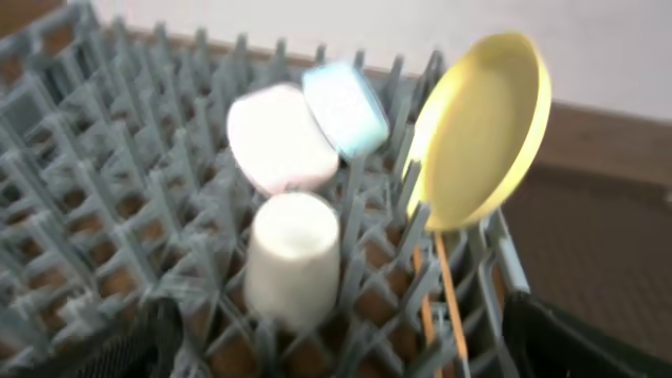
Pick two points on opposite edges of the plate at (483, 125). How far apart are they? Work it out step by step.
True size: about 17.3 cm
Edge pixels: (429, 230), (526, 37)
Size in pixels = sqrt((526 - 429)^2 + (230 - 37)^2) = 216 px
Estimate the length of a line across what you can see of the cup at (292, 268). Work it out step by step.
True size: about 9.9 cm
Edge pixels: (287, 326), (299, 192)
Size in pixels = sqrt((299 - 287)^2 + (326 - 192)^2) = 135 px
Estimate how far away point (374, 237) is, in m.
0.344
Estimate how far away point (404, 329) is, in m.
0.288
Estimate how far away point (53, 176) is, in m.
0.349
